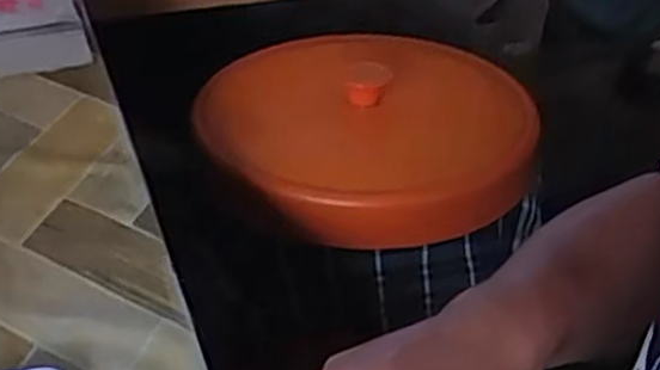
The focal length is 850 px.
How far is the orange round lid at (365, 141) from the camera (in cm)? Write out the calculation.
Opposite edges: (194, 133), (540, 133)
Actual size ≈ 33.3 cm
Size in the image = 540 - 194 = 346 px
Distance = focal length × actual size / size in the image = 850 × 33.3 / 346 = 81.8 cm
